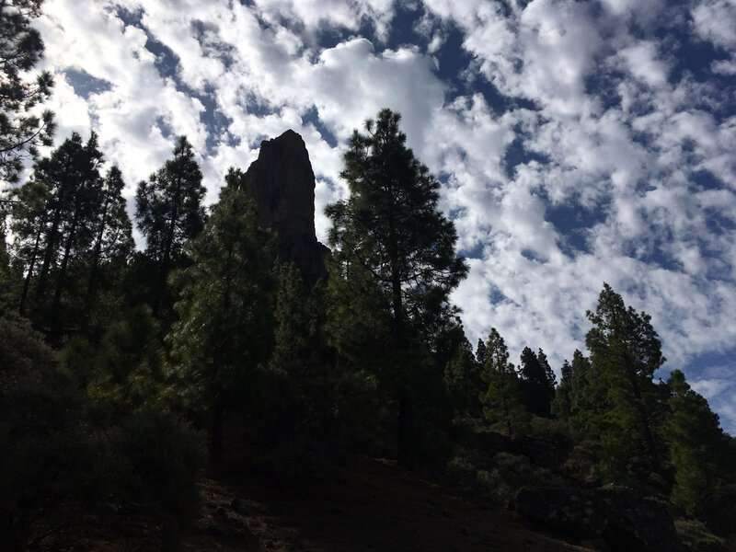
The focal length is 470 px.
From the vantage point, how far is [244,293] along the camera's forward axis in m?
15.1

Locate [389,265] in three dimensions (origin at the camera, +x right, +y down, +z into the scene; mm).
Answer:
(889, -435, 19297)

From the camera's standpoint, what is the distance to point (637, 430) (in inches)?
1072

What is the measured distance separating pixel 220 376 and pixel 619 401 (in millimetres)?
24086

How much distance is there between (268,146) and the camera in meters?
76.4

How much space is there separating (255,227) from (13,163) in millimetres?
7373

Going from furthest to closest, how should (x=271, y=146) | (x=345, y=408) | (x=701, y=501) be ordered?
(x=271, y=146) > (x=701, y=501) > (x=345, y=408)

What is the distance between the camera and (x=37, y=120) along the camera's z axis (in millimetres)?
14477

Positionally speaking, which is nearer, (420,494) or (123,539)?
(123,539)

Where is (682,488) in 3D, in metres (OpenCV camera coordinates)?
(16.52, 11.20, 24.67)

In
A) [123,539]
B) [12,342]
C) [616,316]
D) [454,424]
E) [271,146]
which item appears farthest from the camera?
[271,146]

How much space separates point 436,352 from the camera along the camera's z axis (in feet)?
61.0

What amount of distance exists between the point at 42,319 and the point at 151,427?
24257mm

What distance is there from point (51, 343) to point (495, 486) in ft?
68.3

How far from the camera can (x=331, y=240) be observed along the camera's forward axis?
64.1 feet

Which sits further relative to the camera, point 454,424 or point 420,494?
point 454,424

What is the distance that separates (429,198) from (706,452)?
22604mm

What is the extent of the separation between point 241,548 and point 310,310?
65.7 ft

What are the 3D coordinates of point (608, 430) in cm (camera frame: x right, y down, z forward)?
(1481, 949, 2889)

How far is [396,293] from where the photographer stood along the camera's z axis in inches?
736

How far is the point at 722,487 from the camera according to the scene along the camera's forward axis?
82.6ft

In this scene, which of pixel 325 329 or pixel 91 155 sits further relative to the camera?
pixel 91 155

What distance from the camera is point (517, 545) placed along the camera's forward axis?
34.3ft
